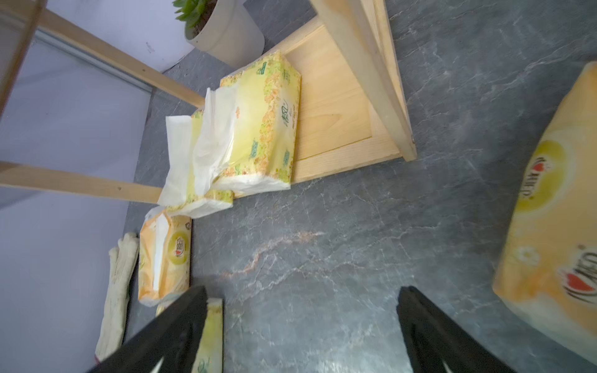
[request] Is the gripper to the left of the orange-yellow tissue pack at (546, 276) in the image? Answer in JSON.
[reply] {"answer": true}
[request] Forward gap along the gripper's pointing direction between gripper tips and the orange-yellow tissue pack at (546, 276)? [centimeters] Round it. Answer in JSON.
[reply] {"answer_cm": 1}
